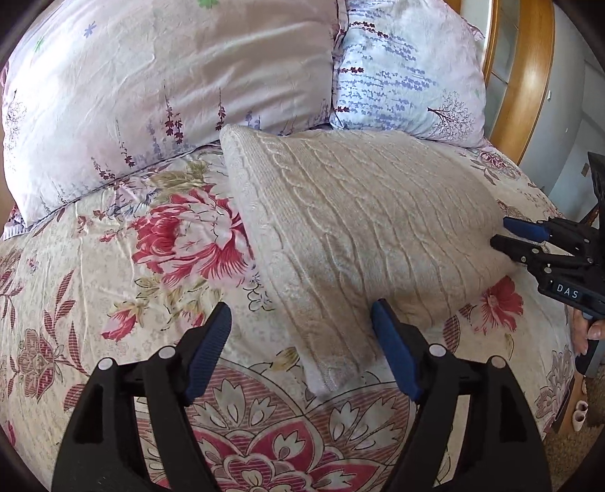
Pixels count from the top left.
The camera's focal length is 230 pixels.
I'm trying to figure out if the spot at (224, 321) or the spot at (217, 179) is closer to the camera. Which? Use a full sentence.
Of the spot at (224, 321) and the spot at (217, 179), the lower depth value goes to the spot at (224, 321).

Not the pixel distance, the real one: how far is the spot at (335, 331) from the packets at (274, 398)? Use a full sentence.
The camera can't see the packets from here.

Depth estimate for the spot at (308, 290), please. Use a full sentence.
Relative to the camera, the spot at (308, 290) sits at a depth of 98 mm.

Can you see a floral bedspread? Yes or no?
yes

